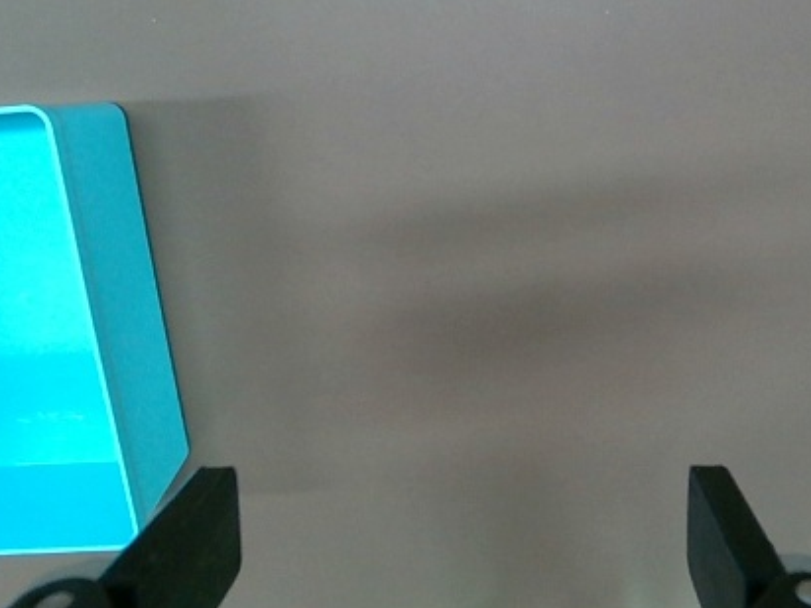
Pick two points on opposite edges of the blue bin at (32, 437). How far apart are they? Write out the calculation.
True size ~ 32.9 cm
Opposite edges: (32, 107), (32, 551)
Size in the image = 551 - 107 = 444 px
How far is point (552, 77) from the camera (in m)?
0.551
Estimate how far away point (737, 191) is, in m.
0.568
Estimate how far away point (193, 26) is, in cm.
55.0
